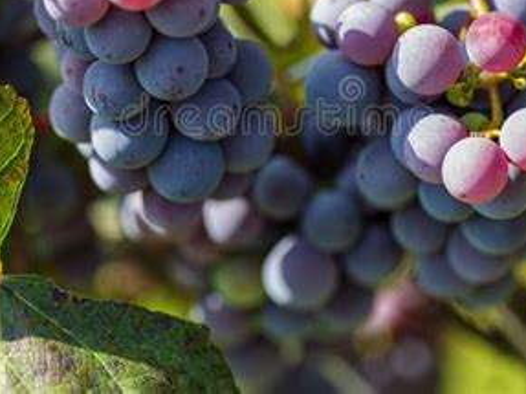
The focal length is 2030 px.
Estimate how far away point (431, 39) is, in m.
0.463
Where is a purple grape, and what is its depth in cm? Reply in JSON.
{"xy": [427, 61], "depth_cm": 46.2}
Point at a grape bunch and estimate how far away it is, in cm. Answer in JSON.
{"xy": [455, 123], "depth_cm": 46.7}
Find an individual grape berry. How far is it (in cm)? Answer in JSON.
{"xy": [339, 90], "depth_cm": 48.9}
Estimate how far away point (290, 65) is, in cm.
60.5
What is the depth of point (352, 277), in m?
0.568
